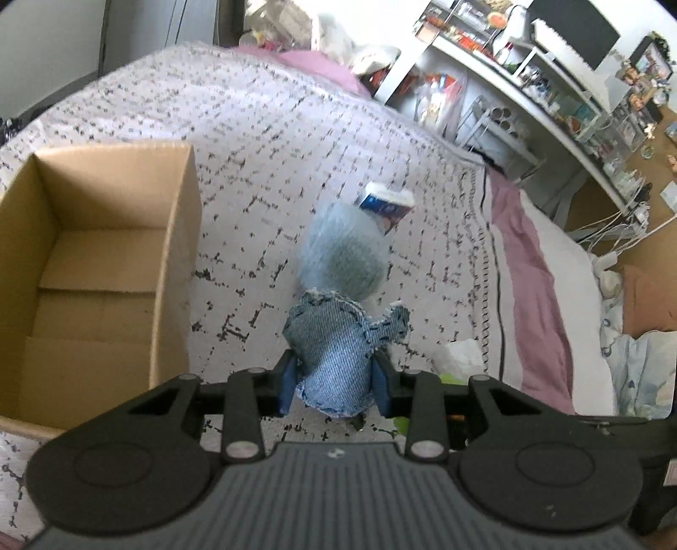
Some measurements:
Camera-to-spot at pixel (x=257, y=165) range?
Somewhere near 0.350 m.
When you look at this picture and think about how far things are from the camera, which would you say is nearer, the spot at pixel (x=401, y=34) or the spot at pixel (x=360, y=258)?
The spot at pixel (x=360, y=258) is the nearer one.
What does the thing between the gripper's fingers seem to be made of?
It seems to be made of blue denim fabric.
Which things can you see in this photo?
Cardboard box, denim item, fuzzy pale blue item, small box, bed, desk, monitor, black gripper
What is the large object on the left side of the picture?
An open cardboard box
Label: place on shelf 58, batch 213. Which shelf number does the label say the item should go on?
The label says it should go on shelf 58.
